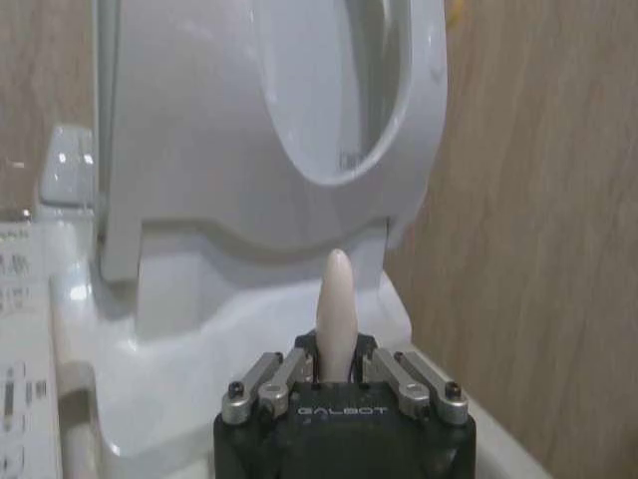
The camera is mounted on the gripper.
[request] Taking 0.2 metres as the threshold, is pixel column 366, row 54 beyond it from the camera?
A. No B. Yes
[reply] B
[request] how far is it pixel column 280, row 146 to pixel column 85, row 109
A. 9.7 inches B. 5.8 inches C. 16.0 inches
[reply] C
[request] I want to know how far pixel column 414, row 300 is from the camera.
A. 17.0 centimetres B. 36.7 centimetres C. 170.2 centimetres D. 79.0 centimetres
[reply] D
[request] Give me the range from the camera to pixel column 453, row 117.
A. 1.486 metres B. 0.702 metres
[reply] B
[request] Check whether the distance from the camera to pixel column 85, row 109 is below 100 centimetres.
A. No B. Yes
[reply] B
